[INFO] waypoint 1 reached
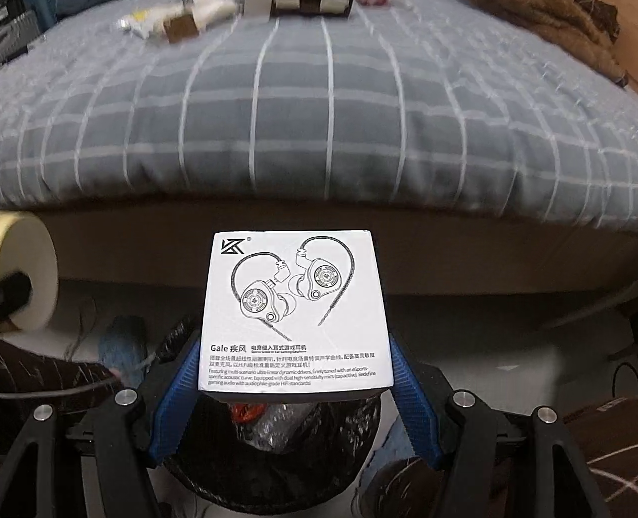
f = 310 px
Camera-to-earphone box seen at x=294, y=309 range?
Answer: Close to 114 millimetres.
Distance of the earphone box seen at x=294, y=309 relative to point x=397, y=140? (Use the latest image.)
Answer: Approximately 137 millimetres.
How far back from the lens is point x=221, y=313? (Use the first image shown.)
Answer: I'd say 110 millimetres.
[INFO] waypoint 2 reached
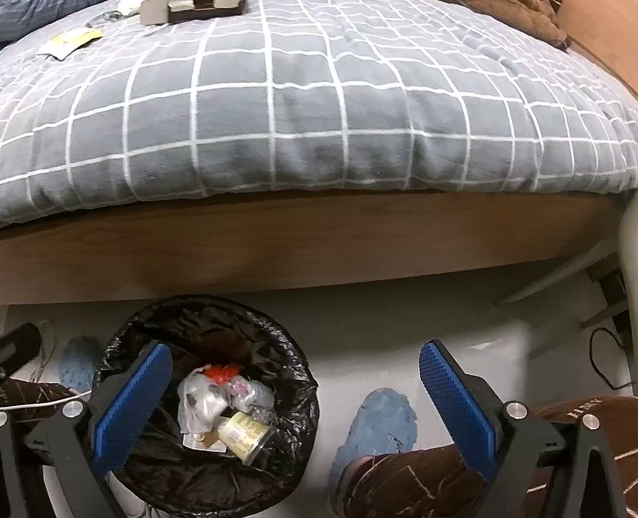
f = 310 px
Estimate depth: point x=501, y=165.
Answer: Its depth is about 210 millimetres.
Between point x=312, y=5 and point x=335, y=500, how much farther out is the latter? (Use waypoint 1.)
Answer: 199 millimetres more distance.
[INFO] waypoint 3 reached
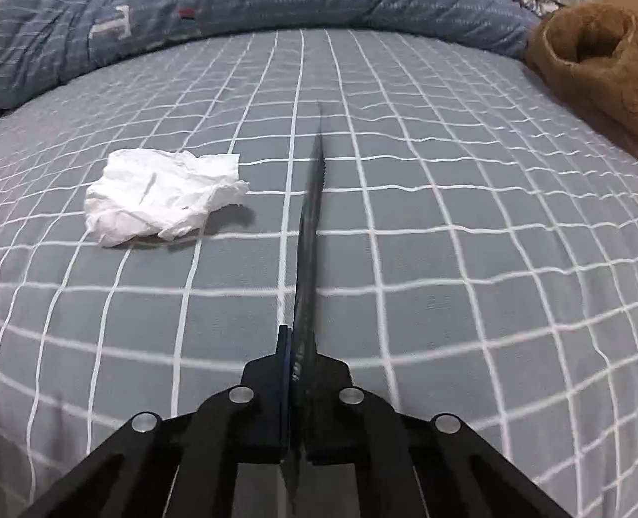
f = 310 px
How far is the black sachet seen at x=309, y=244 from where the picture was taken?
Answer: The camera is 164 millimetres from the black sachet seen at x=309, y=244.
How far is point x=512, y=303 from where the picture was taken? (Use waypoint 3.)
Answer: Close to 144 millimetres.
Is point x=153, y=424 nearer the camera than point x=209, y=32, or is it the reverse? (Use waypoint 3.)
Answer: Point x=153, y=424 is closest.
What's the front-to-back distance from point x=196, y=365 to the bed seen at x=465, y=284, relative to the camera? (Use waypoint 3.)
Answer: About 24 millimetres.
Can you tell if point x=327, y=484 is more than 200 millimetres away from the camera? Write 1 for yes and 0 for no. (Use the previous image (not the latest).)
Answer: 1
